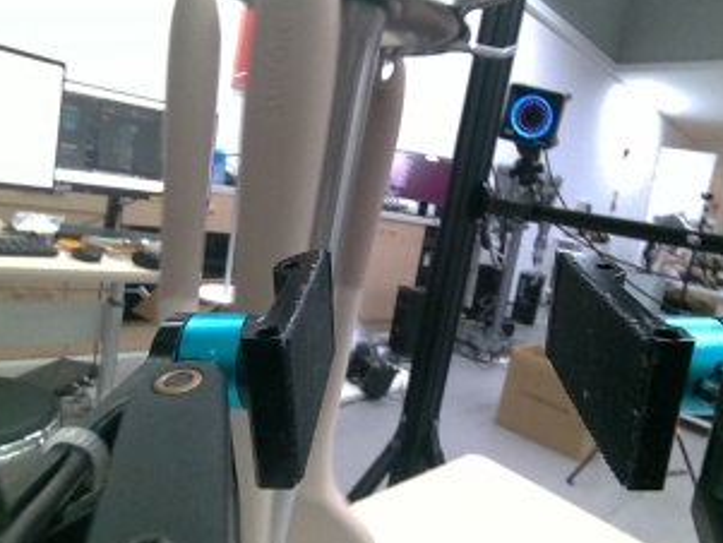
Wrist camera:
**Question:** What's the camera depth reading for the handle at <287, 138>?
A. 0.16 m B. 1.32 m C. 0.33 m D. 0.66 m
**Answer:** A

**Question:** I'd like the distance from the camera to point <546, 133>.
A. 1.11 m B. 4.22 m C. 2.16 m
**Answer:** A

**Question:** Do you think point <380, 311> or point <344, 287> is closer to the camera?
A. point <344, 287> B. point <380, 311>
**Answer:** A

**Question:** Give an estimate of the distance between point <344, 287> and the handle at <287, 138>.
A. 0.10 m B. 0.21 m C. 0.15 m
**Answer:** A

**Question:** Of the two, point <599, 54> and point <275, 368>, which is closest to the camera?
A. point <275, 368> B. point <599, 54>
**Answer:** A

**Question:** Camera-to-point <20, 203> range?
A. 1.86 m B. 1.02 m
**Answer:** A

**Question:** How far back from the lens is point <553, 448>?
A. 3.32 m B. 5.14 m C. 2.15 m D. 7.95 m
**Answer:** C

